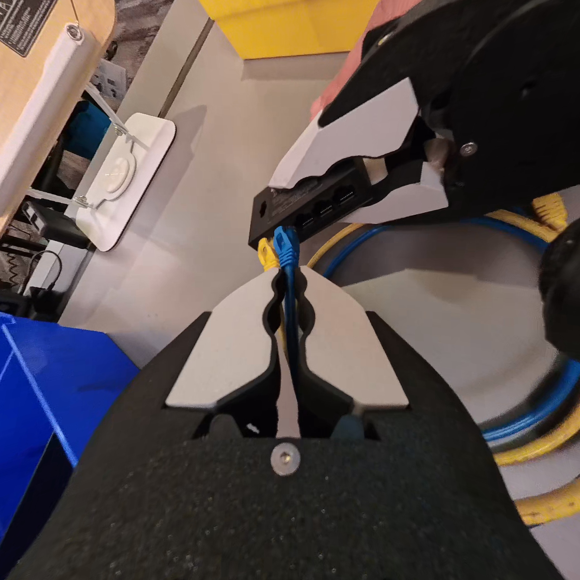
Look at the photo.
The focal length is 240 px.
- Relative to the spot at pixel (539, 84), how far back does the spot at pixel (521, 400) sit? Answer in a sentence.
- The spot at pixel (521, 400) is more remote from the camera than the spot at pixel (539, 84) by 0.061 m.
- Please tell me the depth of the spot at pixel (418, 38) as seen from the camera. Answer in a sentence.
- Seen from the camera, the spot at pixel (418, 38) lies at a depth of 0.079 m.
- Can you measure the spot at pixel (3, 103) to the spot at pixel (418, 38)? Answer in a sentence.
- The spot at pixel (3, 103) and the spot at pixel (418, 38) are 0.377 m apart.
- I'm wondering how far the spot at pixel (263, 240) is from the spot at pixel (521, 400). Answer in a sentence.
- distance from the spot at pixel (521, 400) to the spot at pixel (263, 240) is roughly 0.179 m
